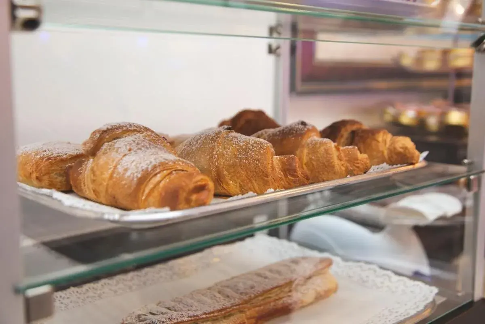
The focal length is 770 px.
**Question:** What's the depth of the white tray liner at column 107, row 209 in this frame in mm? Just the number.
**Answer:** 708

**Question:** Camera-to-croissant at column 137, row 171 range in mm? Just the number.
**Answer:** 708

**Question:** What's the straight distance from the croissant at column 137, row 171 over to the glass shelf at column 132, row 248 in mm? Just the number.
**Answer:** 81

**Question:** Tell me the distance from the camera to the metal serving tray at column 181, row 216. In mm, please. Just the number.
**Answer:** 679

